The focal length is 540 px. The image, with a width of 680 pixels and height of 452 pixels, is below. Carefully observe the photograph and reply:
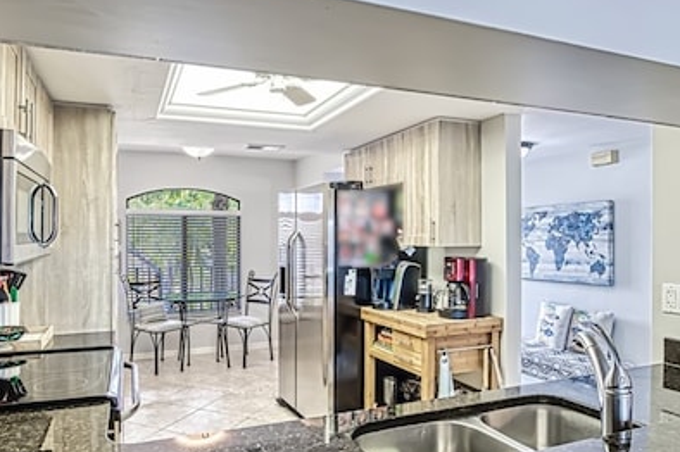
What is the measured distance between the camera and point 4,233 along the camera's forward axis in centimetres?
168

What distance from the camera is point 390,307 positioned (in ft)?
13.6

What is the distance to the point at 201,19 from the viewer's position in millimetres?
818

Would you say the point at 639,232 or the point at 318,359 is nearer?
the point at 318,359

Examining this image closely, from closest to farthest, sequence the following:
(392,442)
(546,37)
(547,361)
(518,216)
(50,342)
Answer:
(546,37) < (392,442) < (50,342) < (518,216) < (547,361)

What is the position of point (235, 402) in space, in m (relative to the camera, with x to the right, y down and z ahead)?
(-0.94, 1.59, 4.67)

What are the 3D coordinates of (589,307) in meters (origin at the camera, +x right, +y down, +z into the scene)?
(2.56, 0.85, 5.54)

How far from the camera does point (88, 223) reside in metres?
3.29

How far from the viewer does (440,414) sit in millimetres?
1631

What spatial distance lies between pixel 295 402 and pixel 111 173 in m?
2.35

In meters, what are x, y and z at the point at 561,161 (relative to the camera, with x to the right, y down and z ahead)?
(2.41, -0.69, 5.98)

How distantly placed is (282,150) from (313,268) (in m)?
1.76

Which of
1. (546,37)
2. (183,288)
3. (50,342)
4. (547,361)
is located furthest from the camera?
(183,288)

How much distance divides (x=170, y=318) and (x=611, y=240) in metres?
4.86

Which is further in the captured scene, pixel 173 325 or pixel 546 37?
pixel 173 325

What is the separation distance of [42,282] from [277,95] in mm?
1909

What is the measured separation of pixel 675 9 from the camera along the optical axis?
41.4 inches

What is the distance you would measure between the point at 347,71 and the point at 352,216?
3.07 metres

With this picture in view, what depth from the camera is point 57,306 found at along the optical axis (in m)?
3.15

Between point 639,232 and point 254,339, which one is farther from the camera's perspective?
point 254,339

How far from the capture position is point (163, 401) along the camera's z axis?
464 cm

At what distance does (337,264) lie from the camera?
406cm

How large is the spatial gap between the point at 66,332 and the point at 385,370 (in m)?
2.21
